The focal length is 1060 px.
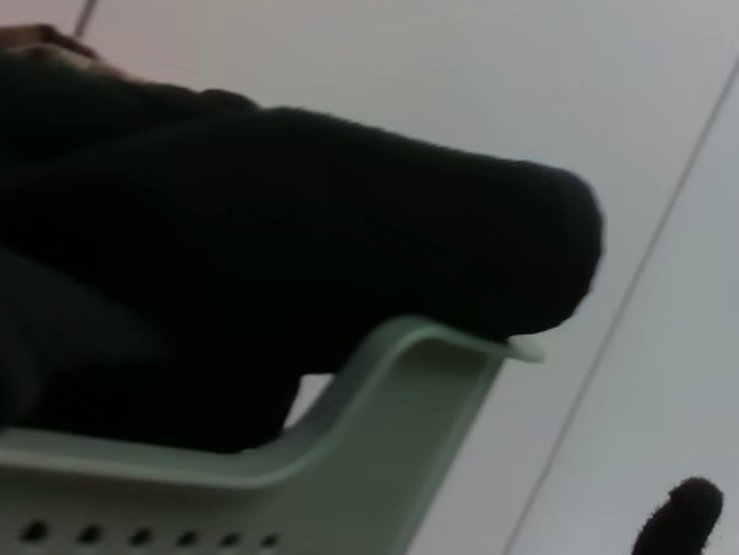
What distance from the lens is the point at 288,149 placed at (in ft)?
0.659

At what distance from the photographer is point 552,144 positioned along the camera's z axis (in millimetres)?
568

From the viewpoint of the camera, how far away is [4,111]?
283 mm

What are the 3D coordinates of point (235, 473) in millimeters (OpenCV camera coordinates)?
(-23, 34, 185)

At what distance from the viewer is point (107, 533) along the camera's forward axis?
0.180 meters

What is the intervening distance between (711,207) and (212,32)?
0.368 meters

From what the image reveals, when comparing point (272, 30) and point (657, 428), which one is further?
point (657, 428)

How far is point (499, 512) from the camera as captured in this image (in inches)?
26.96

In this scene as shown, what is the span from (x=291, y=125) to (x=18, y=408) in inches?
3.06

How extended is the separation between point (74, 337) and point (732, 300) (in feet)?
2.100

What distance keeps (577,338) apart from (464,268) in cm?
46.8

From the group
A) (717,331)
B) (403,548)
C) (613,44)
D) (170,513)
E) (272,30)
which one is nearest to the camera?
(170,513)

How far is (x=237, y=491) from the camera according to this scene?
0.644ft

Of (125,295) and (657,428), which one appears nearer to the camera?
(125,295)

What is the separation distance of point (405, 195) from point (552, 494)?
54.1cm

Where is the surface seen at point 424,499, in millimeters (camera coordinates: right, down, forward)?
(13, 51, 243)

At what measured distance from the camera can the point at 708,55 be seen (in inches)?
23.94

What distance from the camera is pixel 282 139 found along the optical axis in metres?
0.201

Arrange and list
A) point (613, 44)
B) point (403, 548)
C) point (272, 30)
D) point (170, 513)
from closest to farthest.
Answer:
point (170, 513) < point (403, 548) < point (272, 30) < point (613, 44)

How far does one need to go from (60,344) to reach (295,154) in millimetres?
62

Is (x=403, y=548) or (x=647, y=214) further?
(x=647, y=214)

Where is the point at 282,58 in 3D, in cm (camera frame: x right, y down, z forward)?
(-3.7, -9.4, 46.0)

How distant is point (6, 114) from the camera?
0.282 meters
